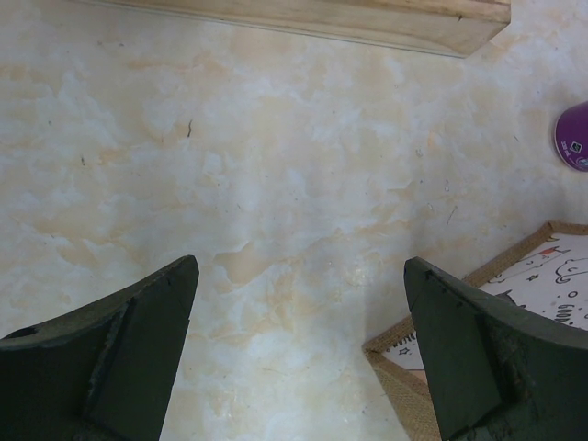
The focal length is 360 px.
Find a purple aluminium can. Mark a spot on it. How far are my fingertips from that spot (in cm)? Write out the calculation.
Where the fingertips would meet: pixel (301, 267), depth ~ 14.9 cm
Purple aluminium can: pixel (572, 123), depth ~ 32.8 cm
Forward = object depth - fingertip depth = 32.8 - 14.9 = 17.9 cm
Right of the fingertips ~ 25.2 cm
Down from the fingertips ~ -10.9 cm
Distance = sqrt(forward**2 + right**2 + down**2) = sqrt(17.9**2 + 25.2**2 + (-10.9)**2) = 32.8 cm
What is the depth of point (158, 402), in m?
0.11
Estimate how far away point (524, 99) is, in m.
0.34
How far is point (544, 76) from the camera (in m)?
0.35
